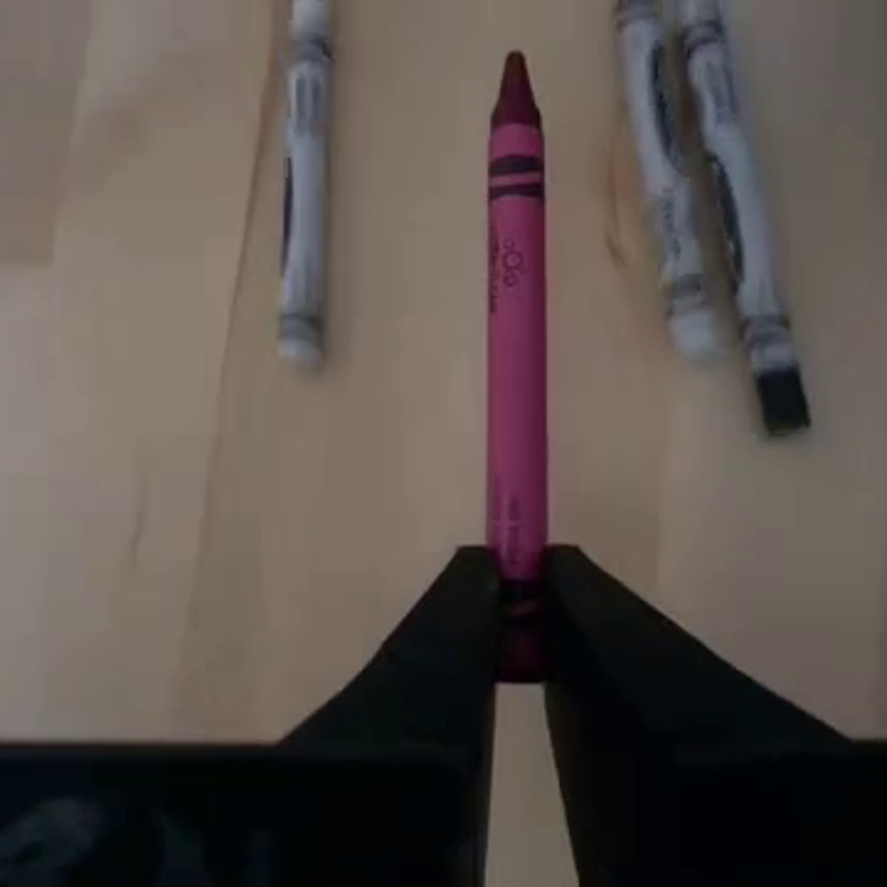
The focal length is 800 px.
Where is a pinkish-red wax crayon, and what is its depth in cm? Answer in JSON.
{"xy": [513, 321], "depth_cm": 11.0}
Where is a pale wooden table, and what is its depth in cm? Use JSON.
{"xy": [23, 370], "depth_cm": 17.6}
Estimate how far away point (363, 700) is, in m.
0.064
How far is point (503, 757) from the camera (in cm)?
14.9
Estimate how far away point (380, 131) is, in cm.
16.9
